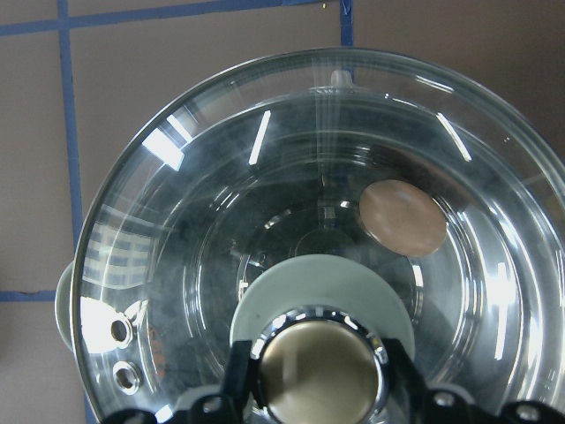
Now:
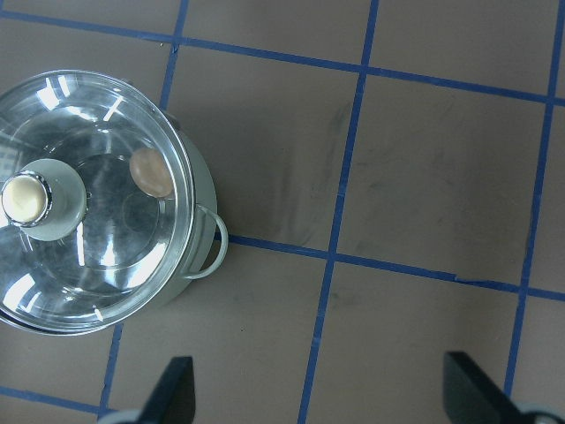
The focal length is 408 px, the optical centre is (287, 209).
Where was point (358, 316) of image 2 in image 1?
out of view
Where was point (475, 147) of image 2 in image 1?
out of view
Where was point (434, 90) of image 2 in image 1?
out of view
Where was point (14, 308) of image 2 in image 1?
out of view
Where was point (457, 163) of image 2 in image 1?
out of view
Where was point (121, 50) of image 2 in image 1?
[263, 32]
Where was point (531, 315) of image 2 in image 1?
out of view
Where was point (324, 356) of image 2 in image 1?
out of view
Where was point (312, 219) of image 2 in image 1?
out of view
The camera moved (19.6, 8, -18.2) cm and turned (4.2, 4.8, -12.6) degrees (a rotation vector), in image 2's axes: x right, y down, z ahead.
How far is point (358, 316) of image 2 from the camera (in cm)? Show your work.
Match in image 1: out of view, so can't triangulate
Depth: about 50.1 cm
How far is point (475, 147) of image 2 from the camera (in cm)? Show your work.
Match in image 1: out of view, so can't triangulate
Depth: about 50.7 cm
